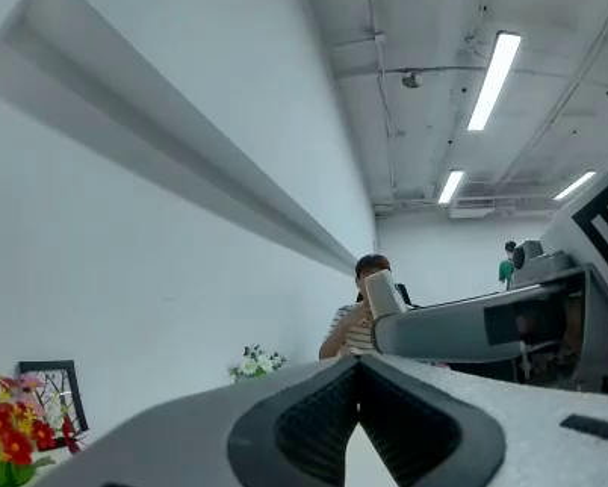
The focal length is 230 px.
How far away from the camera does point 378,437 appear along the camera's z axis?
81mm

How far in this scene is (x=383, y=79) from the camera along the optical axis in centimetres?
184.3

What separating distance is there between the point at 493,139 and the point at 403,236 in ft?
8.635

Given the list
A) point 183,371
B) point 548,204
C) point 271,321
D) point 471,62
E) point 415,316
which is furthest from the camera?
point 548,204

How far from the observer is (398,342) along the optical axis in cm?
11.2

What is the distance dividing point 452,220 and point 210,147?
16.273 feet

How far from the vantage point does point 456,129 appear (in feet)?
8.201

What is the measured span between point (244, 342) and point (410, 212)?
15.361 feet

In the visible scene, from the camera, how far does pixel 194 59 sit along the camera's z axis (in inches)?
18.55

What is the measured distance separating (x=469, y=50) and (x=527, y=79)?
911mm

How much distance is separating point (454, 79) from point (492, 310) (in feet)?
9.626

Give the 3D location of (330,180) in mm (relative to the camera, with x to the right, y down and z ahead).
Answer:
(189, -471, 1669)

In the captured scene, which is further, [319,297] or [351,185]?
[351,185]

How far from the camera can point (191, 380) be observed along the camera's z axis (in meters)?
0.612

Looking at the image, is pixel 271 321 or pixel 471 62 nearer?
pixel 271 321

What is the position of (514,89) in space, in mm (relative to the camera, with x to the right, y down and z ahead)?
(2312, -1828, 1621)

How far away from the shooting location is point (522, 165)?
8.892 feet

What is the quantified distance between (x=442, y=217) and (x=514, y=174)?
1.732m

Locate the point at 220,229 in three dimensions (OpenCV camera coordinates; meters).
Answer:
(-0.302, -0.051, 0.825)

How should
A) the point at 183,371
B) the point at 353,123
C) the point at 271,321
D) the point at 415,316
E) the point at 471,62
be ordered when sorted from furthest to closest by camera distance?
the point at 353,123 → the point at 471,62 → the point at 271,321 → the point at 183,371 → the point at 415,316

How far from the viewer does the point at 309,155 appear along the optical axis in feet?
4.109

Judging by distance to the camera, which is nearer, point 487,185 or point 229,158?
point 229,158

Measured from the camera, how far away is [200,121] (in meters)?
0.556
